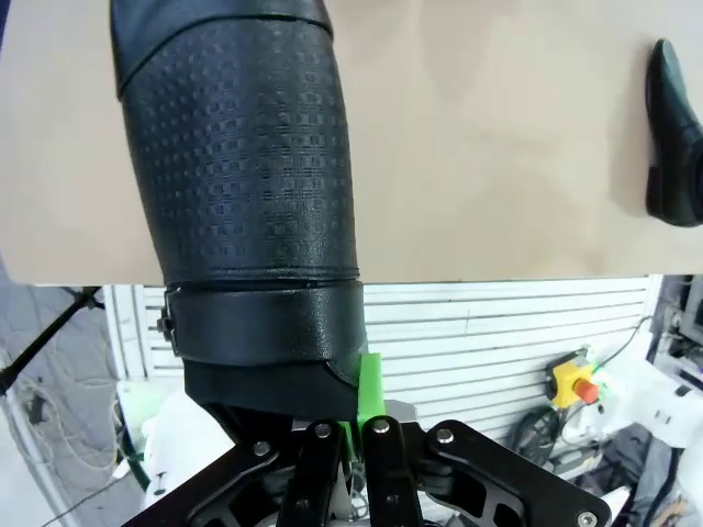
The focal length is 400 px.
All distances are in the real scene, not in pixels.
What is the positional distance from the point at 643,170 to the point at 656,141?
4.9 centimetres

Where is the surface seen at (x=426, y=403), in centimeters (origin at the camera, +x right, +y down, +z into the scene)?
(12.4, 22.4, 63.8)

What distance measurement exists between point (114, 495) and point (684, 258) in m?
2.148

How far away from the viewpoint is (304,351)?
0.349 feet

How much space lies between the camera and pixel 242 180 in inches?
3.80

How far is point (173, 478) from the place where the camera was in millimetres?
367

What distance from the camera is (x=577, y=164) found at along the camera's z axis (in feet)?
1.367

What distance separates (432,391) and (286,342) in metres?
0.578

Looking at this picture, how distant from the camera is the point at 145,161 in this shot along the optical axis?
100 mm

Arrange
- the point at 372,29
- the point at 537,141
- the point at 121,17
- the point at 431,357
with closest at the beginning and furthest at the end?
the point at 121,17 < the point at 372,29 < the point at 537,141 < the point at 431,357

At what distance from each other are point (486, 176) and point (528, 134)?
2.90 inches

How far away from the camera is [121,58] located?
0.298ft

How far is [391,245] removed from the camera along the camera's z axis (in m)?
0.390

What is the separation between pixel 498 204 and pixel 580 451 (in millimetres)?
747

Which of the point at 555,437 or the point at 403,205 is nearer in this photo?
the point at 403,205

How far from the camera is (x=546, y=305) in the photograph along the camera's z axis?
639mm

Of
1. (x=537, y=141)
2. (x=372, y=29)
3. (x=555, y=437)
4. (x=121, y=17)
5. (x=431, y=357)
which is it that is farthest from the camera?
(x=555, y=437)

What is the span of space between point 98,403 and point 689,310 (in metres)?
3.151

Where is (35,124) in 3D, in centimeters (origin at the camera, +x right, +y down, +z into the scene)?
(-29.6, -13.5, 27.0)

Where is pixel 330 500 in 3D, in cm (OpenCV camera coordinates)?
(-0.5, 5.3, 8.2)

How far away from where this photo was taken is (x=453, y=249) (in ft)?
1.340

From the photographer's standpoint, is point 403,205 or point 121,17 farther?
point 403,205

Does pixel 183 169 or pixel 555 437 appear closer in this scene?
pixel 183 169
